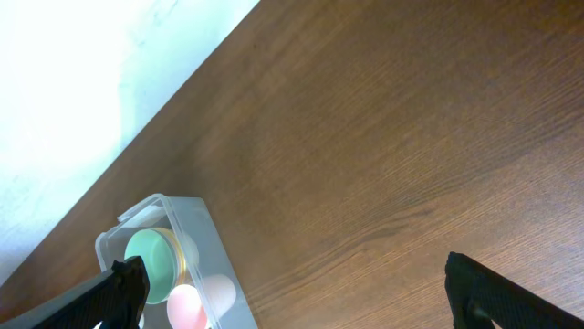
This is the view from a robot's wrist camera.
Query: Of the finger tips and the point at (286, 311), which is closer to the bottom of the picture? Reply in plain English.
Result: The point at (286, 311) is closer to the bottom edge than the finger tips.
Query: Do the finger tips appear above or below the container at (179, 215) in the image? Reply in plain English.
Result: The finger tips appear below the container at (179, 215) in the image.
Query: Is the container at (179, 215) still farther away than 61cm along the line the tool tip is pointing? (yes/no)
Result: no
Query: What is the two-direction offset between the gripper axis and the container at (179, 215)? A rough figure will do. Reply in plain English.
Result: The alignment correction needed for the container at (179, 215) in the gripper's frame is 17cm to the left and 19cm down.
